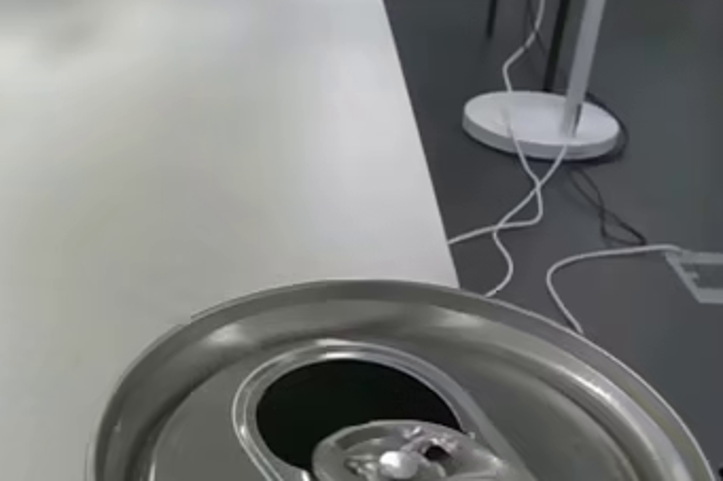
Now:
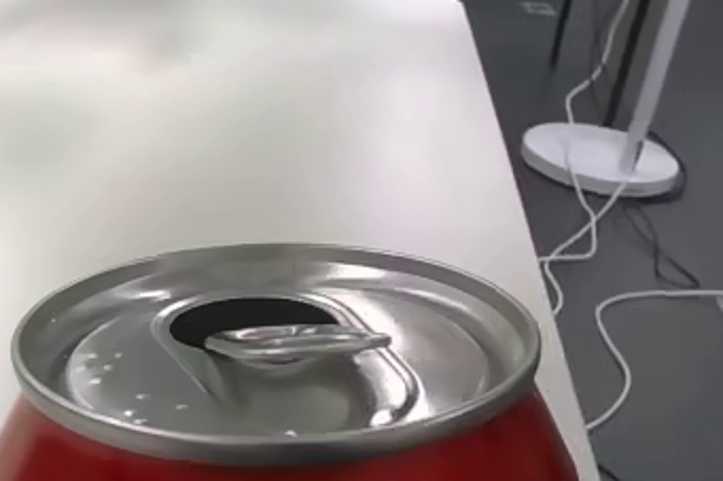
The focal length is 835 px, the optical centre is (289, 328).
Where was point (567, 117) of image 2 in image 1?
[505, 86]
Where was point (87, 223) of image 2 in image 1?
out of view
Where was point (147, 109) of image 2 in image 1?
[45, 102]
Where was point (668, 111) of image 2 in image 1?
[601, 71]
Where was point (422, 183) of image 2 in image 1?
[328, 155]
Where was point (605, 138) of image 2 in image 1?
[544, 104]
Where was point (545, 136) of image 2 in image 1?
[486, 106]
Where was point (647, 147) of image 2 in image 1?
[586, 109]
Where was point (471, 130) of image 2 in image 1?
[380, 99]
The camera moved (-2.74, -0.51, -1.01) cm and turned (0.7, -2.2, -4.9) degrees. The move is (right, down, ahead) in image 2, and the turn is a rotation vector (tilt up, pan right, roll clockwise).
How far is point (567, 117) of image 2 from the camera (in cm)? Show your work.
Match in image 1: (505, 86)
Lens distortion: small
With the camera's turn undone = (505, 86) rotated by (-0.7, 2.2, 4.9) degrees = (558, 115)
Parallax in x = 558 - 567 = -9 px, too small to triangulate
Estimated depth ≈ 285.2 cm
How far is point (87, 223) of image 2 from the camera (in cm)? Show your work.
Match in image 1: out of view, so can't triangulate
Estimated depth ≈ 38.9 cm
